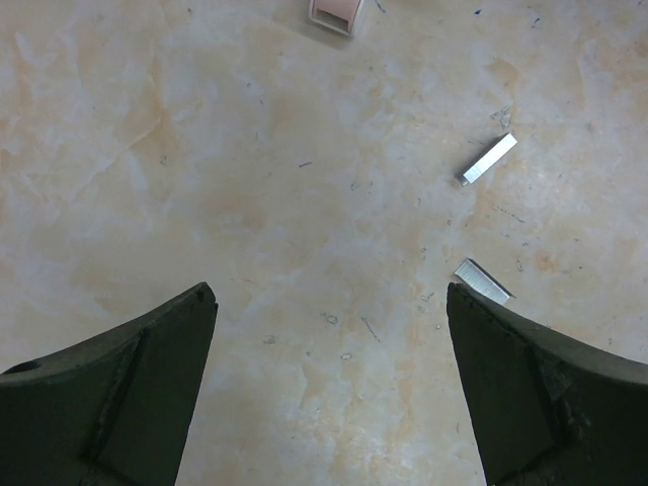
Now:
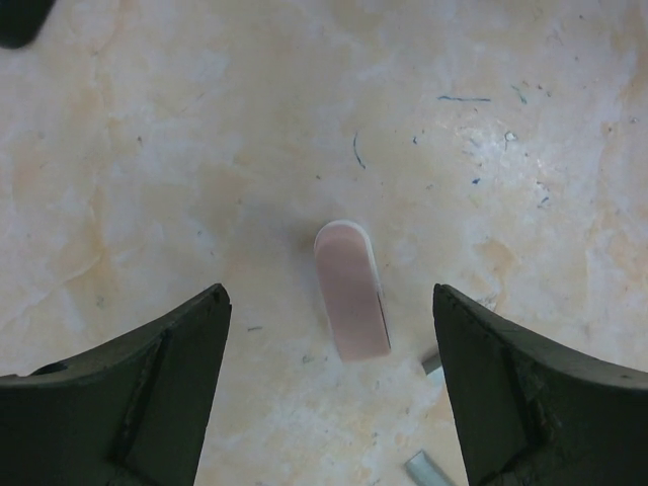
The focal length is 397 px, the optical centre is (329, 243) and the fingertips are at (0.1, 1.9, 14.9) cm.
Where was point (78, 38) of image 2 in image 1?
out of view
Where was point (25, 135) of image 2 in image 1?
[86, 18]
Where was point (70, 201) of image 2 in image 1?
[130, 72]
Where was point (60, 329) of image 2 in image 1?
[128, 191]
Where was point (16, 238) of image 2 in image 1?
[83, 111]
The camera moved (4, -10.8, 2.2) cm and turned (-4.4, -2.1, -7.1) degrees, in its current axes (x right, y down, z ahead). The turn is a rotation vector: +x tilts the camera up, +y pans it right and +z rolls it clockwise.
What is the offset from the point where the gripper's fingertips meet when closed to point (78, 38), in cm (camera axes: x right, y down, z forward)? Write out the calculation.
In image 1: out of view, so can't triangulate
Estimated depth ≈ 19.0 cm
Right of the camera ≈ -12.2 cm
Down from the camera ≈ -10.0 cm
From the fingertips = (right, down, depth) - fingertips = (-12.2, -10.0, 19.0) - (0.1, 1.9, 14.9) = (-12.3, -11.9, 4.1) cm
Would closing now pinch that exact spot? no
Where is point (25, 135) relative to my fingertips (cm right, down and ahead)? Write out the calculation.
In image 1: (86, 18)
Lens distortion: small
Without the rotation = (86, 18) rotated by (4.4, 2.1, 7.1) degrees = (126, -48)
Shift in y = -48 - 135 = -183 px
Pixels from centre = -48 - 243 = -291 px
Depth = (focal length · move down - pixels from centre · move ahead) / shift = (397 · (-10.8) - (-291) · 2.2) / (-183) = (-4287.6 - (-640.2)) / (-183) = -3647.4 / (-183) = 19.9 cm
Right of the camera ≈ -15.4 cm
Down from the camera ≈ -5.5 cm
From the fingertips = (right, down, depth) - fingertips = (-15.4, -5.5, 19.9) - (0.1, 1.9, 14.9) = (-15.5, -7.4, 5.0) cm
Would closing now pinch that exact spot? no
